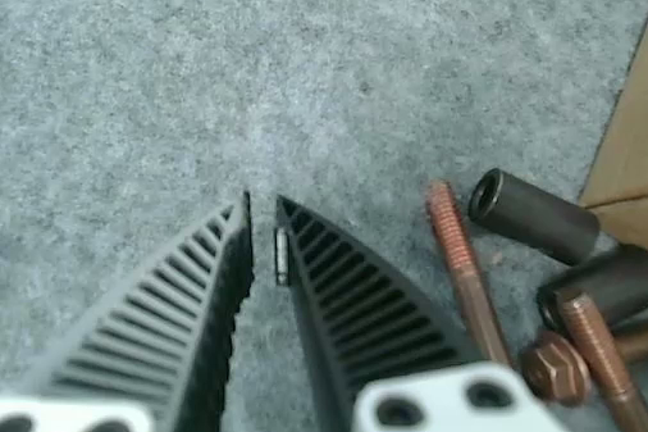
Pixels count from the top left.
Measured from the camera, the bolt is 0.160m away.
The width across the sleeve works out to 0.016m.
